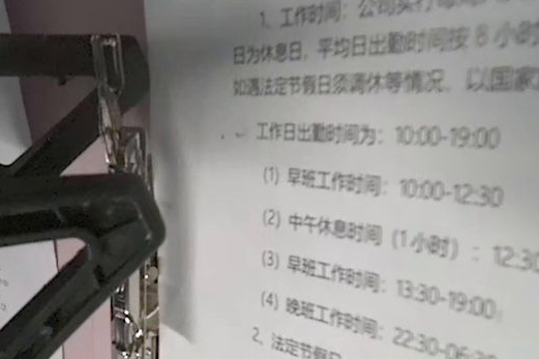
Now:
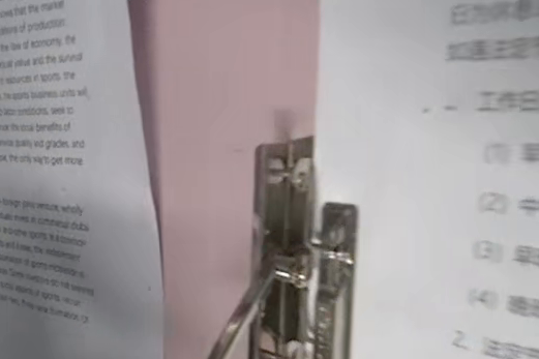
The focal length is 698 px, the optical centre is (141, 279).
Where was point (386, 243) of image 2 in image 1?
[205, 250]
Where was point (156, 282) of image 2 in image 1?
hidden
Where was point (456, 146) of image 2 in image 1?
[244, 168]
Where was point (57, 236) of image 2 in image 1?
out of view
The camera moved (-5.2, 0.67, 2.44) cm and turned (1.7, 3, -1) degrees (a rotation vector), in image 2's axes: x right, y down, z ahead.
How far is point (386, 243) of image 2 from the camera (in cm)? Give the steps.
In image 1: (205, 250)
Lens distortion: small
With the camera's turn undone = (205, 250) rotated by (-1.7, -3, 1) degrees = (169, 272)
Shift in x = 169 - 386 = -217 px
Pixels from centre = 169 - 141 = 28 px
Depth = (focal length * move right - pixels from centre * move ahead) / shift = (698 * (-5.2) - 28 * 2.44) / (-217) = (-3629.6 - 68.32) / (-217) = -3697.92 / (-217) = 17.0 cm
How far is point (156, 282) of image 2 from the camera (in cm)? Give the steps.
In image 1: hidden, so can't triangulate
Depth by eye ≈ 23.6 cm
